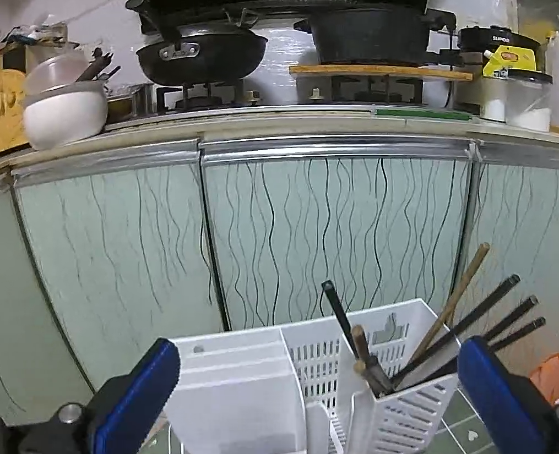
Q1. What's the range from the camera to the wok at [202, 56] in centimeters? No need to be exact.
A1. 64 centimeters.

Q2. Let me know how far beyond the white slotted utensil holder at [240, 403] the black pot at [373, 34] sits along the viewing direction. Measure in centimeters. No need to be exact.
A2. 41 centimeters.

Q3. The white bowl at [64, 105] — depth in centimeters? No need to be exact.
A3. 51 centimeters.

